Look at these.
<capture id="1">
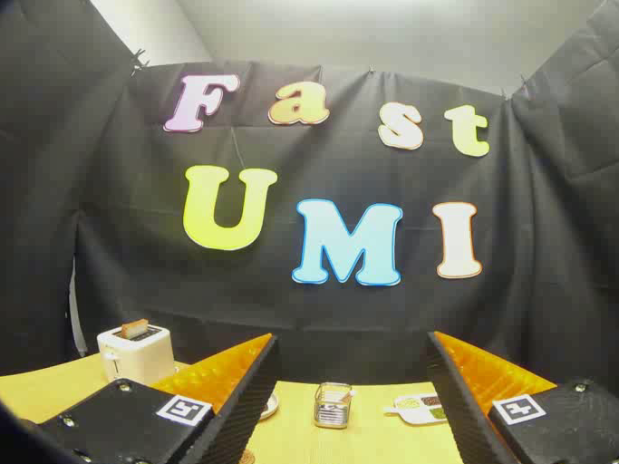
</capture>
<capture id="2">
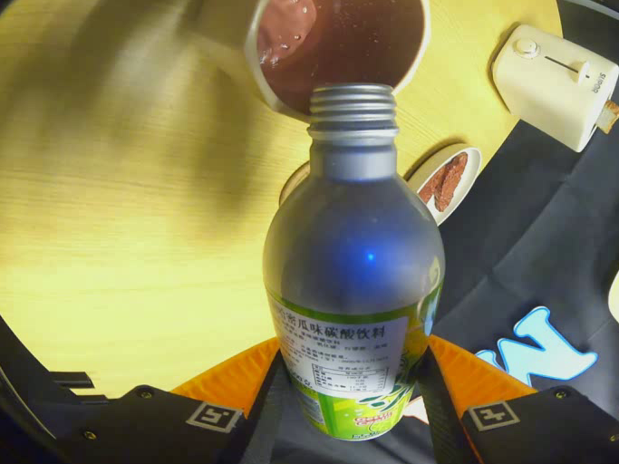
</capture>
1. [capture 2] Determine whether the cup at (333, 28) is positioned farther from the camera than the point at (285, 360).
yes
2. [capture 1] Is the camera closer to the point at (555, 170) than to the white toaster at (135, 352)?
no
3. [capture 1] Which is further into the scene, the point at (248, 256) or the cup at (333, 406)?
the point at (248, 256)
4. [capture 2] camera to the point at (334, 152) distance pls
about 0.083m
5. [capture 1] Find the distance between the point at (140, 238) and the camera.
about 0.956m
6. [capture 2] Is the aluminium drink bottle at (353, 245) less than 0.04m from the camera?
no
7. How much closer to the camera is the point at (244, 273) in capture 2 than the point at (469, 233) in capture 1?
0.508m
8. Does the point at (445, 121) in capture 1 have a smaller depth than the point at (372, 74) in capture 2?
no
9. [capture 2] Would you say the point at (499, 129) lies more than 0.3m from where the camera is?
yes
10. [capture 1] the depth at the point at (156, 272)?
about 0.927m
